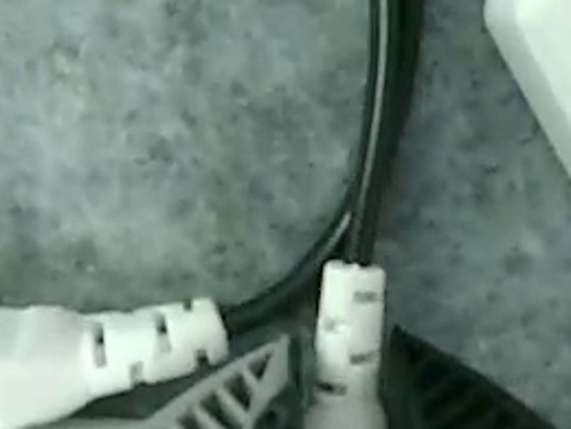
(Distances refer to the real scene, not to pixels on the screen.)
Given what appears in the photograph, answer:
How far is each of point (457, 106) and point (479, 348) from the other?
0.101 feet

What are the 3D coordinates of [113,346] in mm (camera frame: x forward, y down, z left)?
(119, 15, 20)

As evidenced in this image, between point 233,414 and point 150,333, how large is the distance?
1.6 centimetres

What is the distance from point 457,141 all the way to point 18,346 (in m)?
0.056

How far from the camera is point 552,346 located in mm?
124

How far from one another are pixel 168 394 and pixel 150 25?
0.147 ft

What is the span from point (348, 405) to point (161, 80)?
0.147 feet

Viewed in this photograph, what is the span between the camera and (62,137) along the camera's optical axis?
0.123 m

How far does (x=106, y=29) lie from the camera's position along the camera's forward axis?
122 millimetres

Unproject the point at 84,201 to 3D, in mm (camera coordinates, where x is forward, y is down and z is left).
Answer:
(124, -2, 24)

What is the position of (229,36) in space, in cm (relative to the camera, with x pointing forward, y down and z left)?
(12.1, -2.1, 0.7)

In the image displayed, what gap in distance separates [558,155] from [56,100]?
61 mm

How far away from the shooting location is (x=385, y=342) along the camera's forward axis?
0.124 metres

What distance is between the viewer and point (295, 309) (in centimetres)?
12.3

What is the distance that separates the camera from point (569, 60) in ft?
0.324

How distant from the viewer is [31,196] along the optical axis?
124 mm

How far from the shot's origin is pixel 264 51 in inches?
4.77

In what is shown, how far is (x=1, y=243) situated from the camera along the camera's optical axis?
125 mm
